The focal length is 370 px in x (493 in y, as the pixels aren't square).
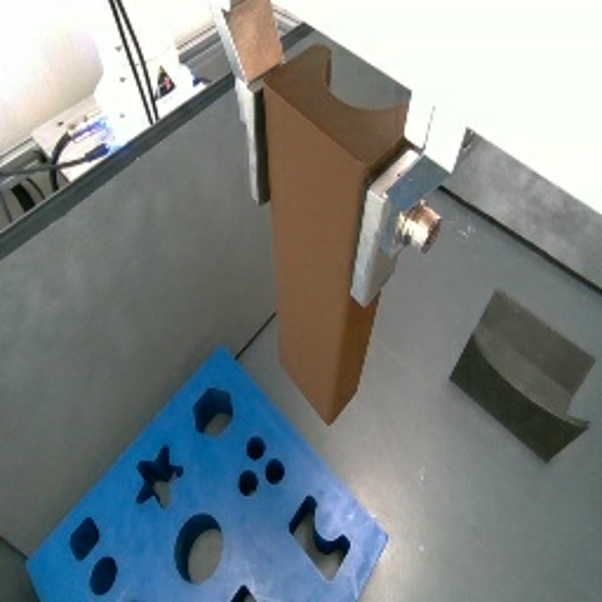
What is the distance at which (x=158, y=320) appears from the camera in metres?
0.41

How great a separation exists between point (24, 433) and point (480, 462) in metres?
0.47

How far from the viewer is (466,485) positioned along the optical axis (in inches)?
15.51

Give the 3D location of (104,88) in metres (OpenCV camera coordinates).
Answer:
(-0.302, -0.257, 0.581)

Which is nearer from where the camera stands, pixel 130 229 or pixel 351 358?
pixel 351 358

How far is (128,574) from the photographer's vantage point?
1.038ft

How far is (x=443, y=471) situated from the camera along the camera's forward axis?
0.40 m

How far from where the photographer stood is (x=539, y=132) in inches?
2.64

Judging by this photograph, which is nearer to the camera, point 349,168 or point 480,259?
point 349,168

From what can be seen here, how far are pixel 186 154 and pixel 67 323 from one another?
18.8cm

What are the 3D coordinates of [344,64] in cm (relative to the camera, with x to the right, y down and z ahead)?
(7.5, -26.7, 54.6)

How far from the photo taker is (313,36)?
520mm

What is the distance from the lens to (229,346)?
0.46 m

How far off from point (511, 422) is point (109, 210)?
0.47 meters

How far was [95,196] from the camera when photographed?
0.38 metres

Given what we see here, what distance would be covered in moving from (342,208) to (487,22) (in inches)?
2.42

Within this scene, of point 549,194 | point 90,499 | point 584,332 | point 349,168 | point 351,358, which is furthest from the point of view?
point 549,194

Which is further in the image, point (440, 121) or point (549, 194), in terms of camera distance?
point (549, 194)

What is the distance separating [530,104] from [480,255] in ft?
1.73

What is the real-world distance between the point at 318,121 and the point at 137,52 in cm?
47.4

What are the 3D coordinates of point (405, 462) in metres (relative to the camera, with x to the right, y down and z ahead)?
(0.124, 0.132, 0.406)

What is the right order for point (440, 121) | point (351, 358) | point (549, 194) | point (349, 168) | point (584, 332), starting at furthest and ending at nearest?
1. point (549, 194)
2. point (584, 332)
3. point (351, 358)
4. point (349, 168)
5. point (440, 121)

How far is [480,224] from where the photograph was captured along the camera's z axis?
56.9cm
